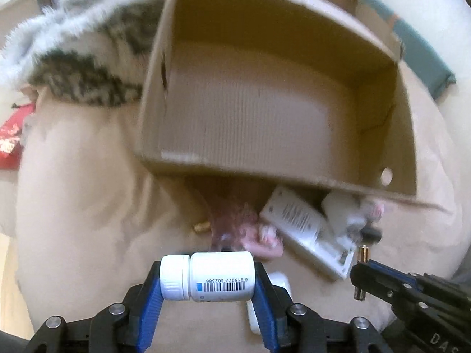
**Question:** Give an estimate of the overall length of the white bottle near (204, 276).
**Answer:** 44 millimeters.

**Question:** Looking at this photo, what's the depth of the white bottle near (204, 276)?
**Answer:** 97 millimeters.

